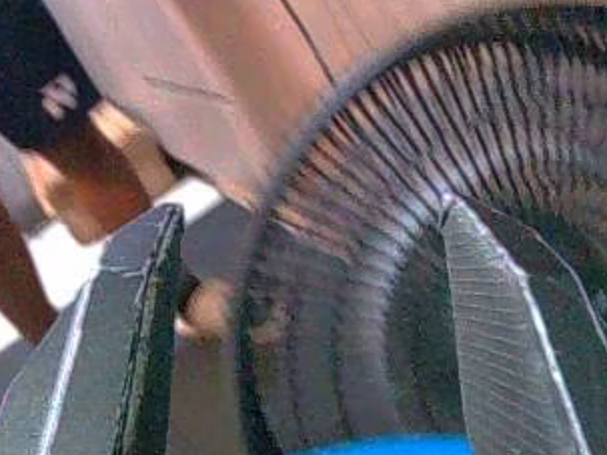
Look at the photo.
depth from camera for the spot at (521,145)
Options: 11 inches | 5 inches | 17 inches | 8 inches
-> 17 inches
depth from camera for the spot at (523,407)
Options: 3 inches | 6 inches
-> 3 inches
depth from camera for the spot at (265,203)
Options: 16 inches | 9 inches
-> 16 inches
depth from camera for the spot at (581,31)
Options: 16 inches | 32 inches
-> 16 inches
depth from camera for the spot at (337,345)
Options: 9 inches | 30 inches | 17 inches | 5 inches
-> 17 inches
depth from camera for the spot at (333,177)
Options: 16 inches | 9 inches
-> 16 inches
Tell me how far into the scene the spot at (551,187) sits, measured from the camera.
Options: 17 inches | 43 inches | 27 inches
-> 17 inches
